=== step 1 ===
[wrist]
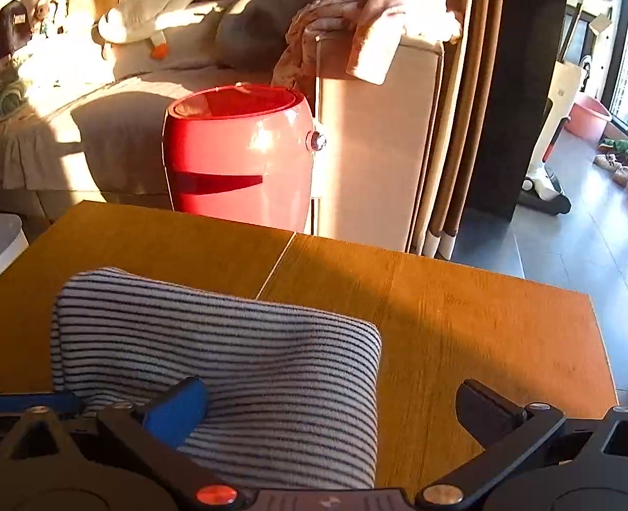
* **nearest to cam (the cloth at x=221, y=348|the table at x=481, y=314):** The cloth.
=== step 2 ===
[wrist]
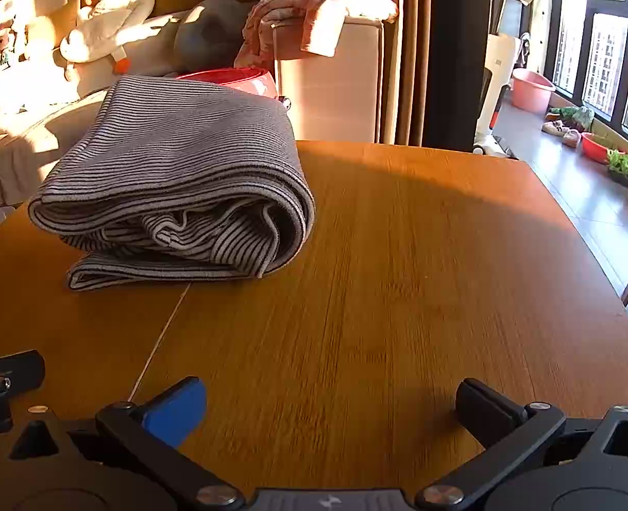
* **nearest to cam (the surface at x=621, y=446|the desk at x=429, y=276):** The surface at x=621, y=446.
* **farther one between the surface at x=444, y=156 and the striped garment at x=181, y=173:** The surface at x=444, y=156.
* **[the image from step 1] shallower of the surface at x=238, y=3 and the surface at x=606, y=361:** The surface at x=606, y=361.
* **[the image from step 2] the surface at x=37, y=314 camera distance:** 196 mm.
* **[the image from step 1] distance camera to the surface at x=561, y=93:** 1226 mm.
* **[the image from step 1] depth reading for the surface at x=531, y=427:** 71 mm.
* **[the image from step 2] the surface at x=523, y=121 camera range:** 2555 mm.
